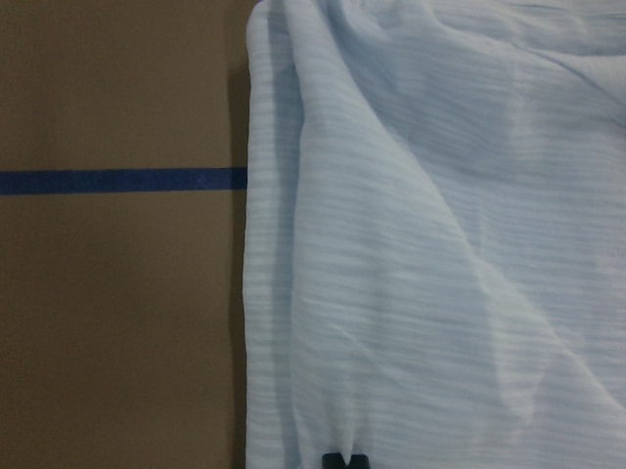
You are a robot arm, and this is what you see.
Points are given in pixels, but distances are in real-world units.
| straight-line distance point (103, 64) to point (205, 35) | 4.6 cm |
| true distance point (171, 399) to point (342, 107) | 13.3 cm |
| point (206, 116) z-depth | 19.9 cm |
| point (171, 399) distance from viewpoint | 18.2 cm |
| depth at point (70, 168) | 18.8 cm |
| point (524, 448) camera range | 17.8 cm |
